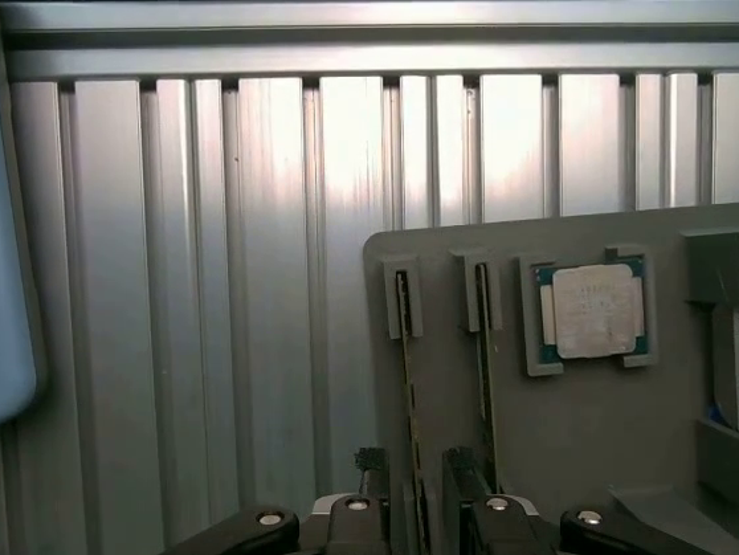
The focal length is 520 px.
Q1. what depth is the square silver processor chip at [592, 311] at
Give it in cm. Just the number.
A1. 24.1

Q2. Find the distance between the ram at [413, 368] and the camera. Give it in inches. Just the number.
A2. 10.0

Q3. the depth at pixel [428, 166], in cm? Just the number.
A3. 26.2

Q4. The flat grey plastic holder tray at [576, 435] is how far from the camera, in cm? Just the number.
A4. 25.5

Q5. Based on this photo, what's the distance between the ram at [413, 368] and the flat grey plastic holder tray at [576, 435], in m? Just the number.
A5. 0.089

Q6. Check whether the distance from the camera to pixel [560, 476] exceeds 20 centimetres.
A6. Yes

